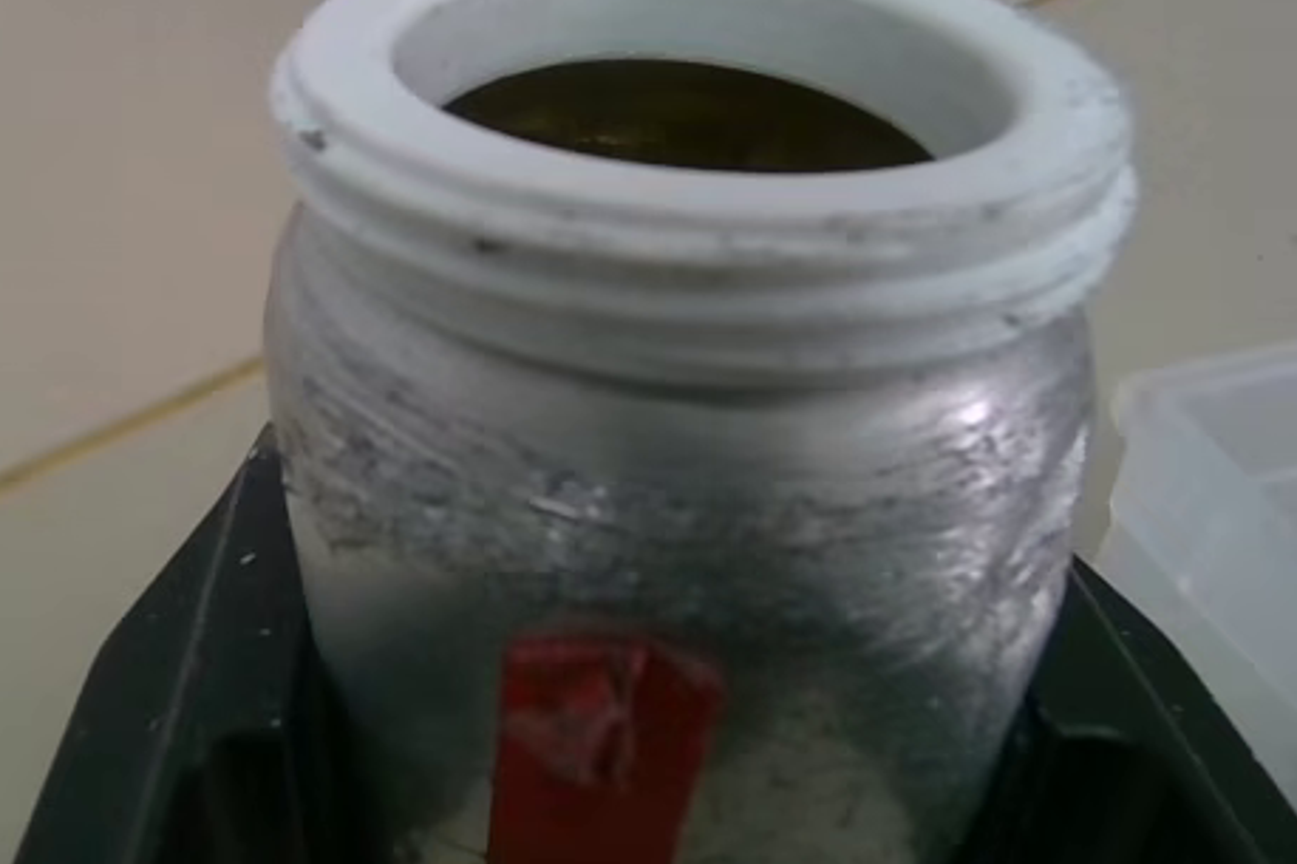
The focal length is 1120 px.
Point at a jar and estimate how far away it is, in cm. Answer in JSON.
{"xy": [746, 417], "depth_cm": 5.1}
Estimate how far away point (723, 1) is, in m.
0.066
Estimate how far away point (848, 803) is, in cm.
5.8
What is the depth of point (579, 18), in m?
0.067
